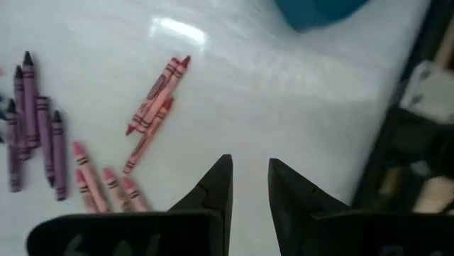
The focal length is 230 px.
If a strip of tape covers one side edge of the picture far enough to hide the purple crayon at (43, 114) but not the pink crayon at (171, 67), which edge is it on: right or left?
left
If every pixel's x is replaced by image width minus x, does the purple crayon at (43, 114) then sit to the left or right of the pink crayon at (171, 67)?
right
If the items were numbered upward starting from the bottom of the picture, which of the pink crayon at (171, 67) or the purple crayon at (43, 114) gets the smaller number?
the purple crayon
